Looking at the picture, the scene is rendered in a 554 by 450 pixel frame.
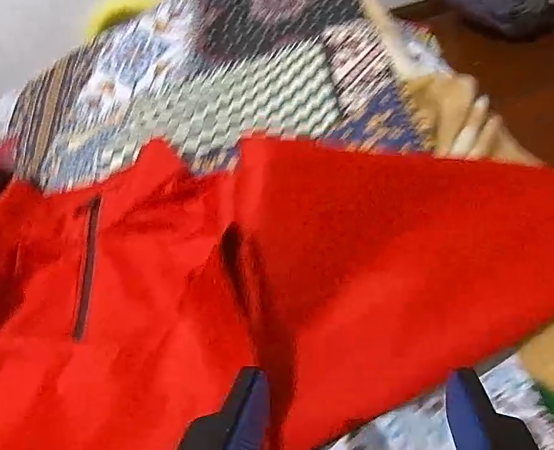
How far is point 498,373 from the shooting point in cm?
16.6

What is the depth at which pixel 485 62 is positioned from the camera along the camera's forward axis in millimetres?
1134

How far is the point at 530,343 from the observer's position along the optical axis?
0.173 m

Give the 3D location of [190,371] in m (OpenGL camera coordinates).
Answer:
(-0.044, -0.070, -0.205)

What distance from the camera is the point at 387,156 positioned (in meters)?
0.233

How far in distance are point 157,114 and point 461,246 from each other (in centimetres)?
42.4

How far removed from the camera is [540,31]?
110.9 cm

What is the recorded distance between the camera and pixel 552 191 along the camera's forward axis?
0.783 ft

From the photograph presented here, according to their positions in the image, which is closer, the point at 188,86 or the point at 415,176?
the point at 415,176

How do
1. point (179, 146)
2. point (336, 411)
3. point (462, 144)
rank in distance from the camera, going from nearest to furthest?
point (336, 411), point (462, 144), point (179, 146)

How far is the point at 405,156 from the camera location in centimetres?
23.6

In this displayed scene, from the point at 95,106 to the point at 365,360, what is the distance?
0.591 meters

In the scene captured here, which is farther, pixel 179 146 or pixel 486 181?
pixel 179 146

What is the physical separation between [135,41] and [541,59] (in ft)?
3.585

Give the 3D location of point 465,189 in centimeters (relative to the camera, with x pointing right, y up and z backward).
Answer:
(10.4, 2.1, -22.8)

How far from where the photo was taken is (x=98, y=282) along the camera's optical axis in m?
0.373

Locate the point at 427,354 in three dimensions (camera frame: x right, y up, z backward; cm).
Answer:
(6.2, -5.4, -17.0)

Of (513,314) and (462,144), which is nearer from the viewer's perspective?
(513,314)

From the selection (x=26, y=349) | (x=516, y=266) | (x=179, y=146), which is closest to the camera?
(x=516, y=266)

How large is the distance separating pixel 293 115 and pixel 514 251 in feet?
1.014

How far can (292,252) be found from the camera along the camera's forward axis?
20.8 cm

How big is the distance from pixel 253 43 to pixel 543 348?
21.29 inches

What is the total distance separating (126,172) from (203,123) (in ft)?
0.341
